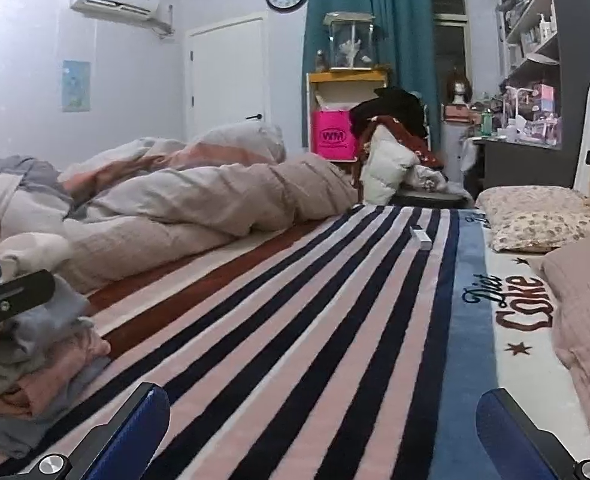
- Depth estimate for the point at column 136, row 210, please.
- Its depth is about 31.1 in.
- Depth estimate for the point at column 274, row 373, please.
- Its depth is about 16.1 in.
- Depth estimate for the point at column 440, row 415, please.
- Its depth is about 12.5 in.
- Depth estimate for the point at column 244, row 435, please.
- Its depth is about 12.1 in.
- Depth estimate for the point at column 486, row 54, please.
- Its depth is about 95.3 in.
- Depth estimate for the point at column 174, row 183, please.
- Its depth is about 33.0 in.
